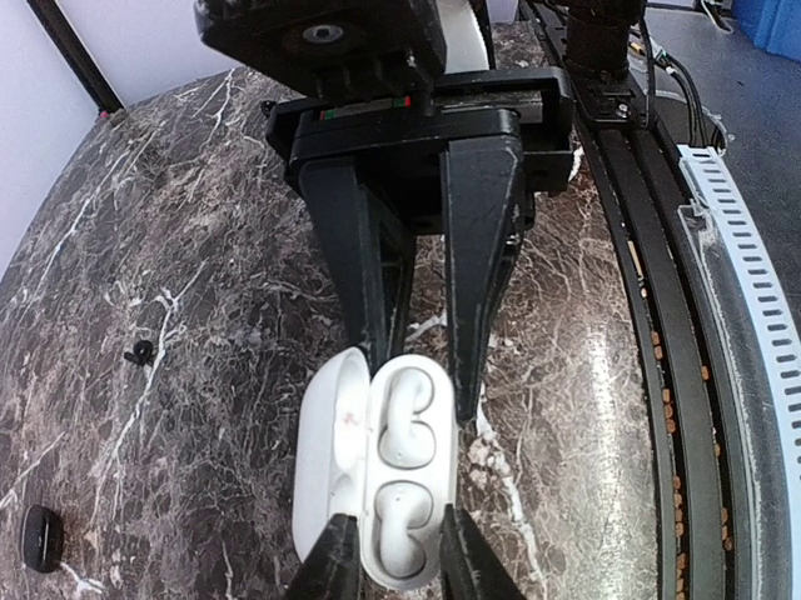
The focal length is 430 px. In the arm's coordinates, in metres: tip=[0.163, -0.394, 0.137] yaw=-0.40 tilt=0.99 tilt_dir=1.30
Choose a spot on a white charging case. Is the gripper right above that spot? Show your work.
White charging case: at (368, 434)
Where the gripper would land: (404, 530)
Offset right in the image ≈ -0.009 m
Offset up in the image ≈ 0.026 m
Image right, in the arm's axes = (cos(yaw), sin(yaw)) = (cos(-0.40), sin(-0.40)) = (0.921, -0.389)
Image up, in the arm's axes = (-sin(yaw), cos(yaw)) = (0.389, 0.921)
Move = offset right × image right + offset up × image up = -0.009 × (0.921, -0.389) + 0.026 × (0.389, 0.921) = (0.002, 0.027) m
New position = tip + move = (0.163, -0.394) + (0.002, 0.027) = (0.165, -0.367) m
Length of the move = √(0.002² + 0.027²) = 0.027 m
Lined up (within 0.02 m)? 0.027 ≥ 0.02, so no
